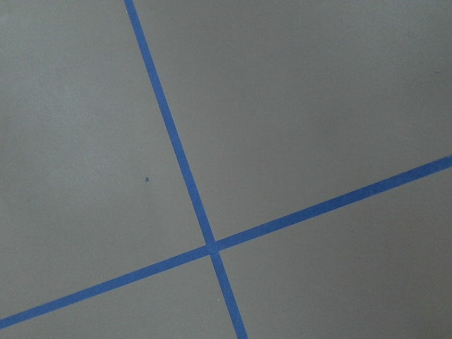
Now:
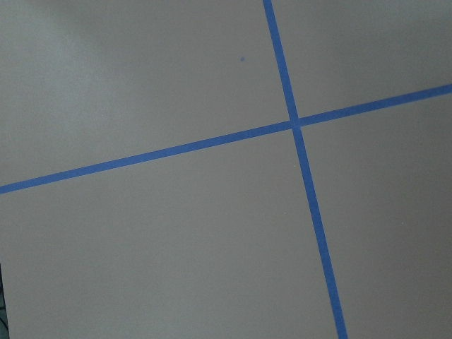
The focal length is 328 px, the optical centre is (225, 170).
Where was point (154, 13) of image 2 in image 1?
[53, 140]
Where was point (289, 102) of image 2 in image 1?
[203, 224]
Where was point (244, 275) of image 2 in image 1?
out of view
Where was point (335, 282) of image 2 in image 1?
out of view
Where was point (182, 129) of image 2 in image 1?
[94, 267]
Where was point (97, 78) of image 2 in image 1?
[4, 218]
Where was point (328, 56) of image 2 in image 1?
[238, 166]
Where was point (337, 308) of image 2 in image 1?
out of view
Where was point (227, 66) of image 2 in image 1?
[132, 190]
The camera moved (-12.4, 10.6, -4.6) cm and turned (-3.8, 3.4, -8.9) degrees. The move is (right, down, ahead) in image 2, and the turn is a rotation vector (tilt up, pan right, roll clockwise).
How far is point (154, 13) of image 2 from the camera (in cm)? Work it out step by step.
In image 1: (53, 140)
Lens distortion: small
Without the rotation = (53, 140) rotated by (3.8, -3.4, 8.9) degrees = (34, 87)
Parallax in x = 34 - 154 = -120 px
Pixels from centre = 34 - 225 = -191 px
Depth = (focal length × move right - pixels from centre × move ahead) / parallax = (328 × (-12.4) - (-191) × (-4.6)) / (-120) = (-4067.2 - 878.6) / (-120) = -4945.8 / (-120) = 41.2 cm
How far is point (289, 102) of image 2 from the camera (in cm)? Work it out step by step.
In image 1: (203, 224)
Lens distortion: small
Without the rotation = (203, 224) rotated by (3.8, -3.4, 8.9) degrees = (177, 197)
Parallax in x = 177 - 289 = -112 px
Pixels from centre = 177 - 225 = -48 px
Depth = (focal length × move right - pixels from centre × move ahead) / parallax = (328 × (-12.4) - (-48) × (-4.6)) / (-112) = (-4067.2 - 220.8) / (-112) = -4288 / (-112) = 38.3 cm
